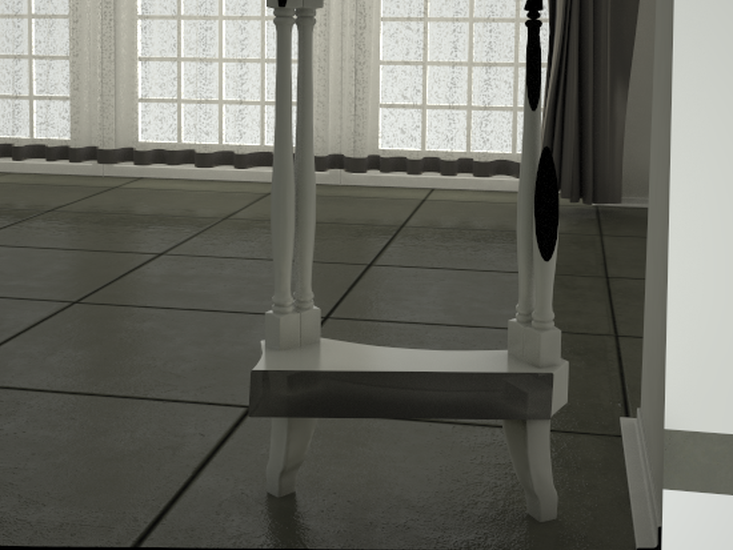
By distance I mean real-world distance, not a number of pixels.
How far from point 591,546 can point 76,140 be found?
3.35 m

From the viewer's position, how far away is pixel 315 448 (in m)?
1.82

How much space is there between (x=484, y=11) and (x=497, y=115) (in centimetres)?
37

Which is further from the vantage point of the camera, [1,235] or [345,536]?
[1,235]

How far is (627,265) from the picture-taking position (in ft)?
10.5

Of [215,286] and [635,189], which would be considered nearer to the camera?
[215,286]

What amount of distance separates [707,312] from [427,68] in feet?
8.00

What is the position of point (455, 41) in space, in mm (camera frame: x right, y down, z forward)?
(315, -822, 4114)

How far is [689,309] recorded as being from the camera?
6.20 feet

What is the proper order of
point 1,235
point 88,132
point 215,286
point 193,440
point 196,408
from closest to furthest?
point 193,440 → point 196,408 → point 215,286 → point 1,235 → point 88,132

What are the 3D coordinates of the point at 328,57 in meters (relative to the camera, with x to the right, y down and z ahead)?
(-0.14, -0.79, 4.22)

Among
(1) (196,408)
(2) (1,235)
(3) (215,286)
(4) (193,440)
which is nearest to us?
(4) (193,440)

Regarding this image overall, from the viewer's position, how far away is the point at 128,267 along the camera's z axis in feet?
10.1

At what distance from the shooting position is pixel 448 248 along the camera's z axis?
3401 millimetres

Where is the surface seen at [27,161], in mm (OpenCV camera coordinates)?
(-1421, -471, 4861)

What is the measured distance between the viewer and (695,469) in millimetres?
1943

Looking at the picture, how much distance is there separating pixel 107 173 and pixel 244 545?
3523 millimetres

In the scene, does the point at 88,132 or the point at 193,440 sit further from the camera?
the point at 88,132

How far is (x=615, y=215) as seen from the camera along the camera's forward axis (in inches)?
159

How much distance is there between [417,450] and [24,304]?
1.21 m

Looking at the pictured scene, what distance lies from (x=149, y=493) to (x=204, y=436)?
0.23m

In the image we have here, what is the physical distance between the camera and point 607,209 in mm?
4148

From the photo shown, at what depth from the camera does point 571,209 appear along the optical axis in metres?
4.14
